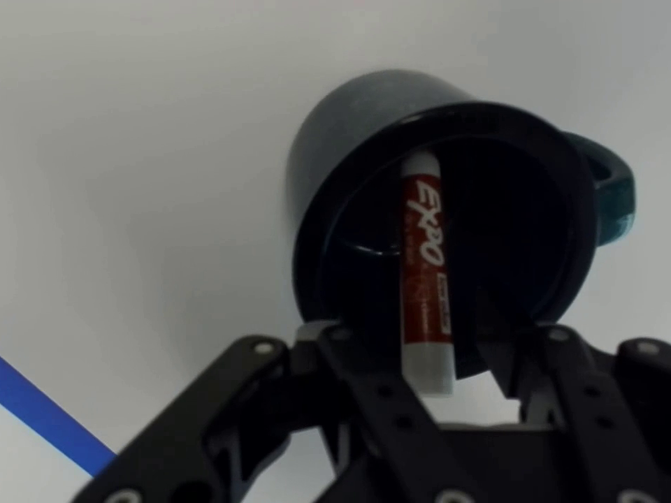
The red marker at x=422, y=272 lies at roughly 7.0 inches from the camera.
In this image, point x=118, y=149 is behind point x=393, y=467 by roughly 5.7 inches.
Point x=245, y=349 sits 4.6 inches from the camera.
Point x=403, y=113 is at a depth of 5.5 inches.
